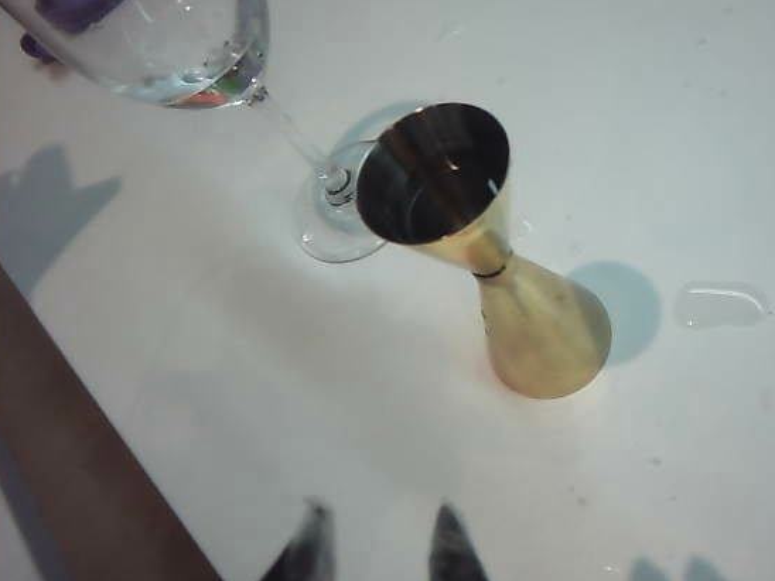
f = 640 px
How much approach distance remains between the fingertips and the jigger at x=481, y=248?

87 mm

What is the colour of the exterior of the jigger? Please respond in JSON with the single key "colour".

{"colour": "gold"}

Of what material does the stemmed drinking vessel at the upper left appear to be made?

The stemmed drinking vessel appears to be made of clear glass.

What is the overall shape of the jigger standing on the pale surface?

The jigger has an hourglass shape, narrowing at its middle and widening towards both ends.

